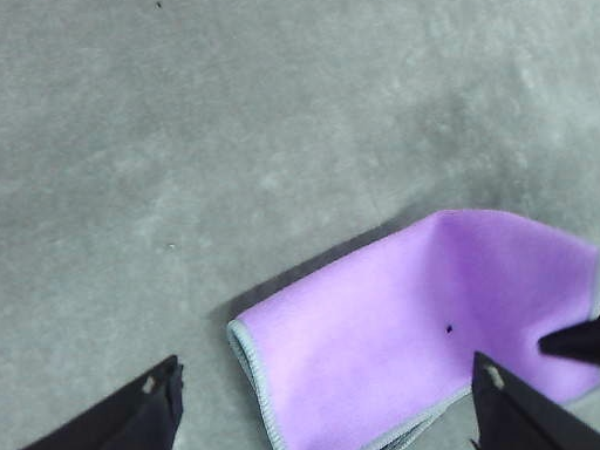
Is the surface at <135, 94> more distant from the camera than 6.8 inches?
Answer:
Yes
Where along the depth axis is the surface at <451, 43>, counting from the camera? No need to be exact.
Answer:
It's about 16 inches away.
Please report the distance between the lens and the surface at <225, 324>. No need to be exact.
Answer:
Somewhere near 11 inches.
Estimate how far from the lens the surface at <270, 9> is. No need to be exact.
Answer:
Estimated at 13 inches.
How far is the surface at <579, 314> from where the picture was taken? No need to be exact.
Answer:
10 inches from the camera.
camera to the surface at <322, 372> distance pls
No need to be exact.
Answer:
It's roughly 11 inches from the lens.
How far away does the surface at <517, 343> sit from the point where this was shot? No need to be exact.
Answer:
The surface at <517, 343> sits about 11 inches away.
